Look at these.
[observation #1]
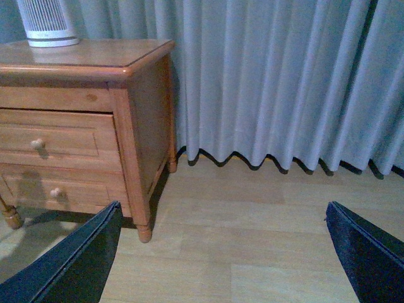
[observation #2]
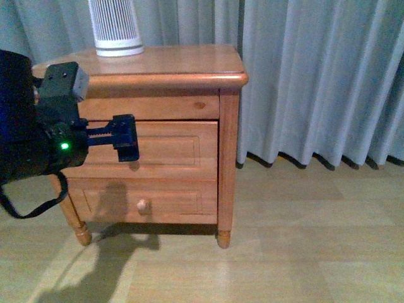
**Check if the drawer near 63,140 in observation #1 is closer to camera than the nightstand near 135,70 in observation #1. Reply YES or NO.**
NO

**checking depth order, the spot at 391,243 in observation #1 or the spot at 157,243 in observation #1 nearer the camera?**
spot at 391,243 in observation #1

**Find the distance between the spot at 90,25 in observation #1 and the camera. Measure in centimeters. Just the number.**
84

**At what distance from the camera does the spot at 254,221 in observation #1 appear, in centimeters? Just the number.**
82

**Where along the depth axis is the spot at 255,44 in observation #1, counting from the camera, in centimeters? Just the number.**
83

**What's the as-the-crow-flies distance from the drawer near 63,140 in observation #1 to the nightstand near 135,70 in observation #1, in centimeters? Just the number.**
24

